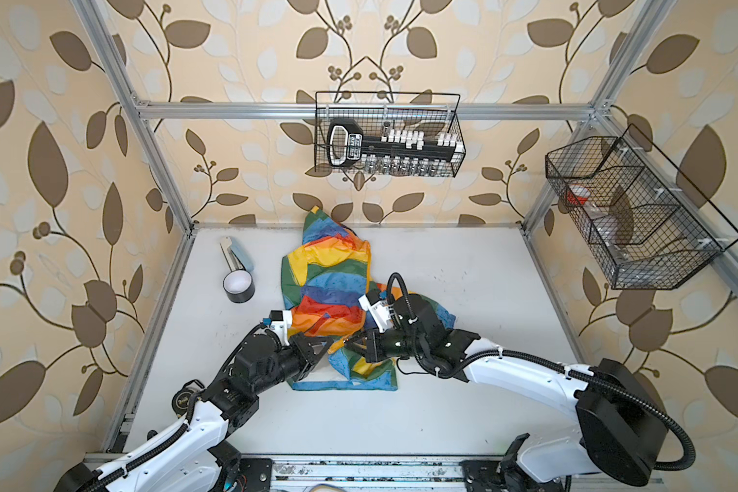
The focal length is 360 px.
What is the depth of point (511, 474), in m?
0.657
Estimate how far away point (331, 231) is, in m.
1.087
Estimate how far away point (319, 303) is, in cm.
97.3
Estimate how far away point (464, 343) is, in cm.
61.6
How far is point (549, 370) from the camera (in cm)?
49.9
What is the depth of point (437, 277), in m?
1.095
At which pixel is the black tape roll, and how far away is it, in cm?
(238, 285), 107.7 cm
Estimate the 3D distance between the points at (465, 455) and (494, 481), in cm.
7.0
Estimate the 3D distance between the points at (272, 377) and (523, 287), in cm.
80.6
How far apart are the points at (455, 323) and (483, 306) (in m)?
0.102
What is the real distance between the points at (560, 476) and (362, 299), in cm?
44.6
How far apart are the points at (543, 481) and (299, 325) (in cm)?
60.9
